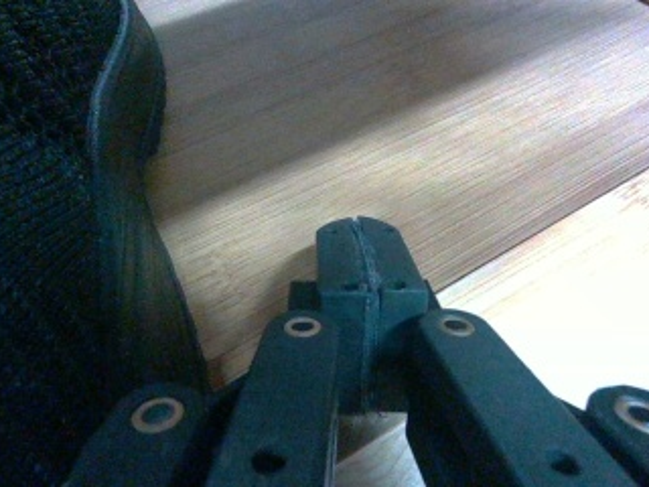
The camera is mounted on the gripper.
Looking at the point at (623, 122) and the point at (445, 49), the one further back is the point at (445, 49).
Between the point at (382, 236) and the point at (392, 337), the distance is 2.4 cm.
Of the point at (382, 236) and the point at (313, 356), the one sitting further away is the point at (382, 236).
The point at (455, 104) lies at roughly 15.2 cm from the camera.
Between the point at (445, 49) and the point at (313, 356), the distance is 14.7 cm.
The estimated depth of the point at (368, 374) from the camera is 7.9 cm.
